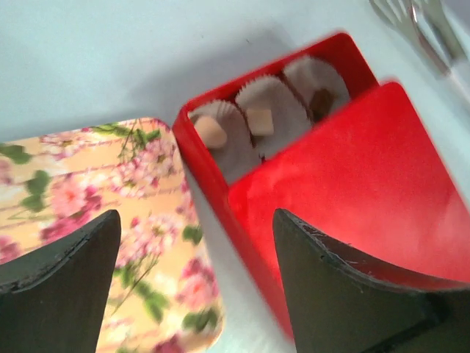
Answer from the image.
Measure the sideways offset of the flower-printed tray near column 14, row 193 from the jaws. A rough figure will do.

6 in left

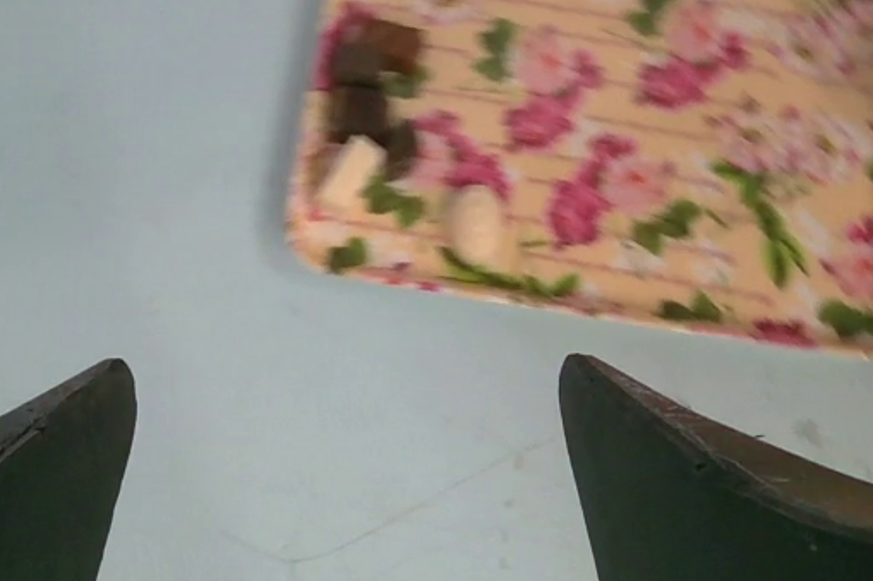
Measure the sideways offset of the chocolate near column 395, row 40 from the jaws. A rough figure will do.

1 in right

